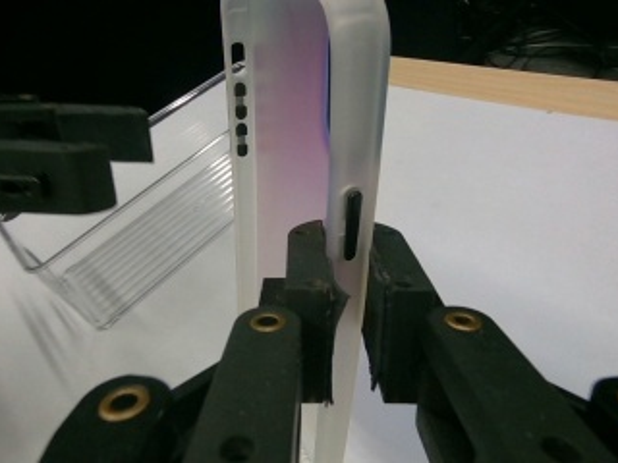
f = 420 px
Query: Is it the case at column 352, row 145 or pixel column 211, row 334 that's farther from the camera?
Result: pixel column 211, row 334
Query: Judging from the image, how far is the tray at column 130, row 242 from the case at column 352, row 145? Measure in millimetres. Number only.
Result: 334
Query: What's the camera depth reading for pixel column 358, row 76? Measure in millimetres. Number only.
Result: 69
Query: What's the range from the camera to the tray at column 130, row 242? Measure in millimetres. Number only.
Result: 365
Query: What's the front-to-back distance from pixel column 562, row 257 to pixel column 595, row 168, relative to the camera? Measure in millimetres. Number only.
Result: 43
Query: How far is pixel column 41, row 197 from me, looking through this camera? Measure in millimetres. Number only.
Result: 143
